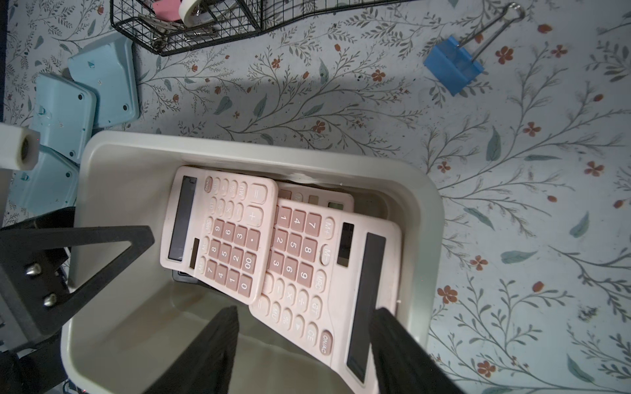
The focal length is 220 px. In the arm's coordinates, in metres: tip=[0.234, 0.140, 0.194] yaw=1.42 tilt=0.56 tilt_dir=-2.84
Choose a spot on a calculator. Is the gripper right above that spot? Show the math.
Calculator: pixel (334, 260)
Where the gripper would land: (335, 263)
Offset right in the picture ≈ -0.001 m
Offset up in the picture ≈ 0.003 m
Picture right, in the arm's axes = (cos(yaw), sin(yaw)) = (cos(1.42), sin(1.42)) = (0.150, 0.989)
Picture up, in the arm's axes = (-sin(yaw), cos(yaw)) = (-0.989, 0.150)
Move = offset right × picture right + offset up × picture up = -0.001 × (0.150, 0.989) + 0.003 × (-0.989, 0.150) = (-0.003, -0.001) m
Goal = tip + move = (0.234, 0.140) + (-0.003, -0.001) = (0.231, 0.139) m
Length of the move = √((-0.003)² + (-0.001)²) = 0.003 m
Lined up (within 0.02 m)? 0.003 < 0.02, so yes
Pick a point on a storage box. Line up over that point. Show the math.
Storage box: pixel (126, 337)
Where the gripper would land: (335, 263)
Offset right in the picture ≈ -0.219 m
Offset up in the picture ≈ -0.088 m
Picture right, in the arm's axes = (cos(yaw), sin(yaw)) = (cos(1.42), sin(1.42)) = (0.150, 0.989)
Picture up, in the arm's axes = (-sin(yaw), cos(yaw)) = (-0.989, 0.150)
Move = offset right × picture right + offset up × picture up = -0.219 × (0.150, 0.989) + (-0.088) × (-0.989, 0.150) = (0.054, -0.230) m
Goal = tip + move = (0.234, 0.140) + (0.054, -0.230) = (0.288, -0.090) m
Length of the move = √(0.054² + (-0.230)²) = 0.236 m
Lined up already (within 0.02 m)? 0.236 ≥ 0.02, so no
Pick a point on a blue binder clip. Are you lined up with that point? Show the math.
Blue binder clip: pixel (456, 67)
Where the gripper would land: (335, 263)
Offset right in the picture ≈ 0.116 m
Offset up in the picture ≈ 0.178 m
Picture right, in the arm's axes = (cos(yaw), sin(yaw)) = (cos(1.42), sin(1.42)) = (0.150, 0.989)
Picture up, in the arm's axes = (-sin(yaw), cos(yaw)) = (-0.989, 0.150)
Move = offset right × picture right + offset up × picture up = 0.116 × (0.150, 0.989) + 0.178 × (-0.989, 0.150) = (-0.159, 0.141) m
Goal = tip + move = (0.234, 0.140) + (-0.159, 0.141) = (0.075, 0.281) m
Length of the move = √((-0.159)² + 0.141²) = 0.213 m
Lined up (within 0.02 m)? 0.213 ≥ 0.02, so no
